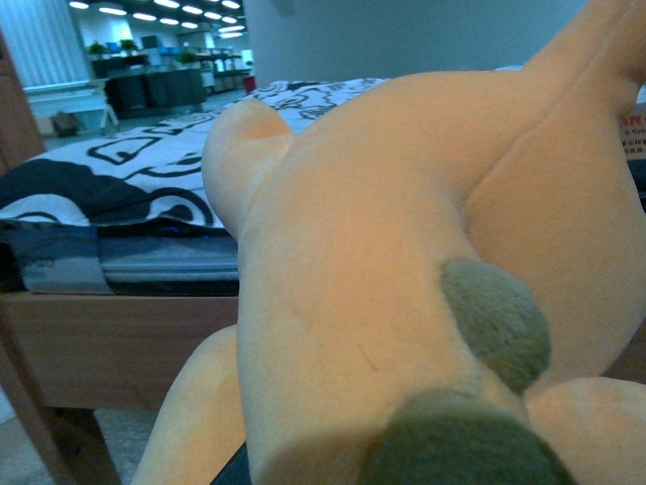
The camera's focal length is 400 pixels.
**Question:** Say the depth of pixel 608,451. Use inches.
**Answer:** 3.8 in

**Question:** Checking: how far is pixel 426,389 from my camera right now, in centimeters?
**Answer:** 6.5 cm

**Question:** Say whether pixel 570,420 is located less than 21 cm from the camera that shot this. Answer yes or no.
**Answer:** yes

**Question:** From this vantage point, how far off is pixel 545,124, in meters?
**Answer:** 0.107 m

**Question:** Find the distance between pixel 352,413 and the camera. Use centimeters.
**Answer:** 6.5 cm

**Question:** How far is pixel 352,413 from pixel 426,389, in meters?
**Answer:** 0.013 m

